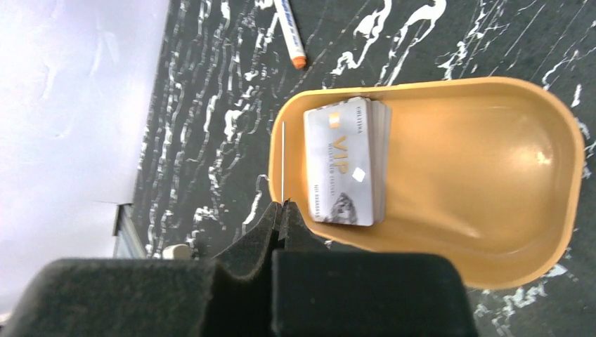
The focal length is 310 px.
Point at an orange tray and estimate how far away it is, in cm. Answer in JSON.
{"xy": [485, 164], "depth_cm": 17.6}
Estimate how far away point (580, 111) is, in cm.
15.0
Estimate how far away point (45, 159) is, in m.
0.54
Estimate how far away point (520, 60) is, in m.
0.17
